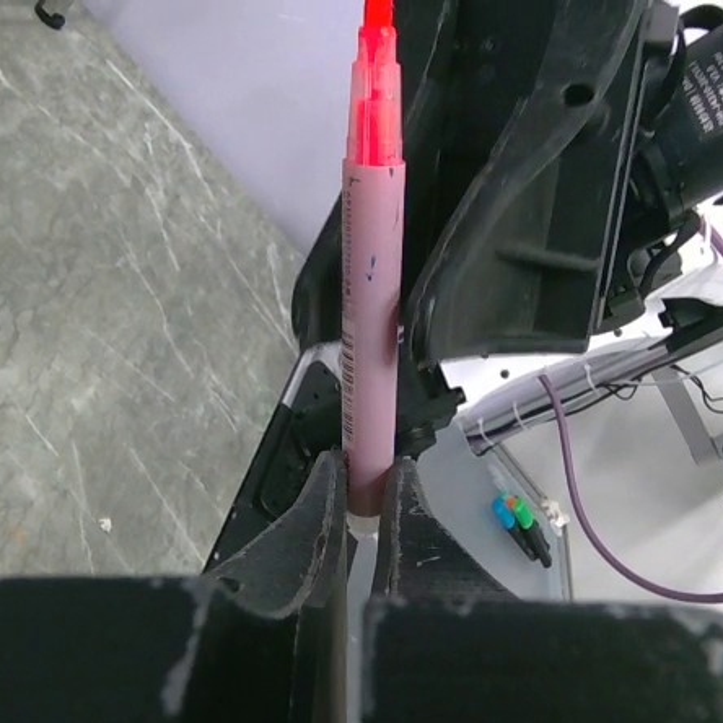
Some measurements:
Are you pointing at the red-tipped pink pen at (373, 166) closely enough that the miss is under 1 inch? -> no
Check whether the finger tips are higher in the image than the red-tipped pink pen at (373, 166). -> no
